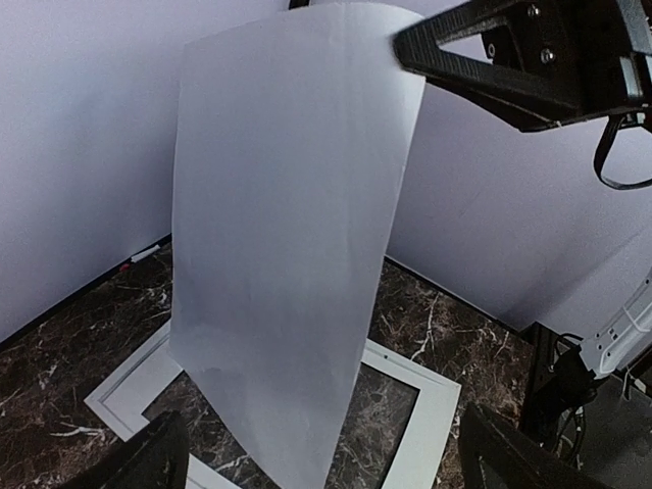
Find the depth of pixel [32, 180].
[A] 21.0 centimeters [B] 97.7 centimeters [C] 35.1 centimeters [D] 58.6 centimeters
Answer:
C
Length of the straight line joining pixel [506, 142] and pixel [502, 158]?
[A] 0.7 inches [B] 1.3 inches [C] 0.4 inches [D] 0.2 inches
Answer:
B
